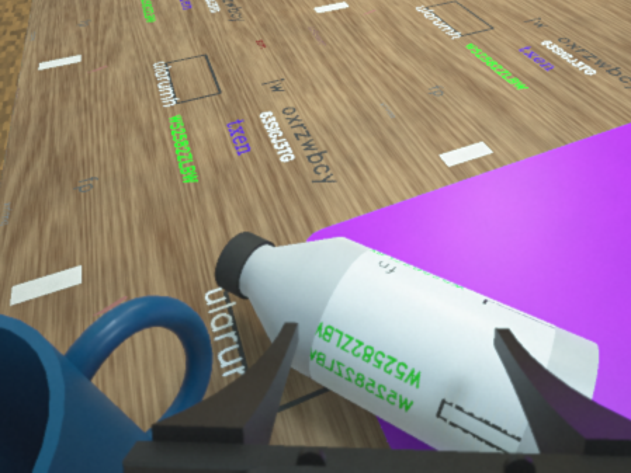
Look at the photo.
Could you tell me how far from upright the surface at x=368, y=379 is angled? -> 28°
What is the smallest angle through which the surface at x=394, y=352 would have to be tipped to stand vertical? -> 54°
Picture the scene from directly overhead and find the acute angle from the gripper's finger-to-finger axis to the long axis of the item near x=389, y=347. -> 27°
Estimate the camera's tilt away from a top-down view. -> 40°
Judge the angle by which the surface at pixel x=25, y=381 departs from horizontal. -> 90°
